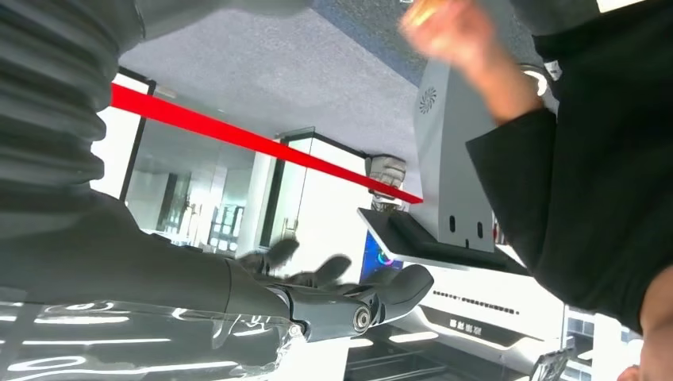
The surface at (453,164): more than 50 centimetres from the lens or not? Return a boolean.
True
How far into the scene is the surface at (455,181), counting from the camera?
Roughly 100 centimetres
